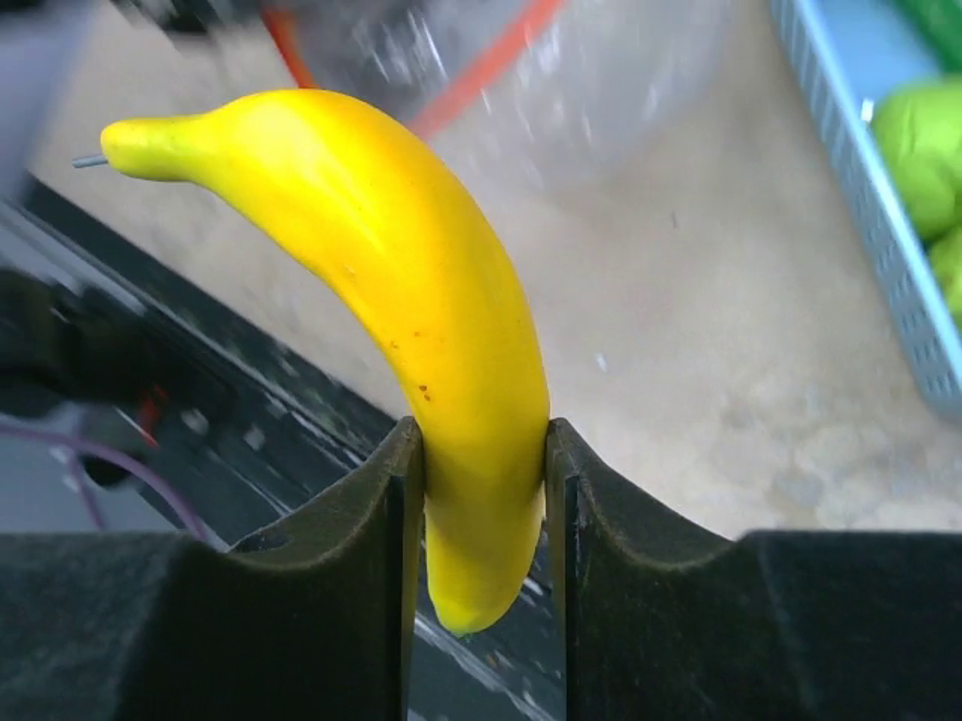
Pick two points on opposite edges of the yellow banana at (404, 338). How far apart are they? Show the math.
True size: about 11.7 cm
Edge pixels: (233, 102), (538, 523)
Apparent size = sqrt((538 - 233)^2 + (523 - 102)^2) = 520 px
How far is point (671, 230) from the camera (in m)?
0.335
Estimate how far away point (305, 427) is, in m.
0.414
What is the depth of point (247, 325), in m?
0.445
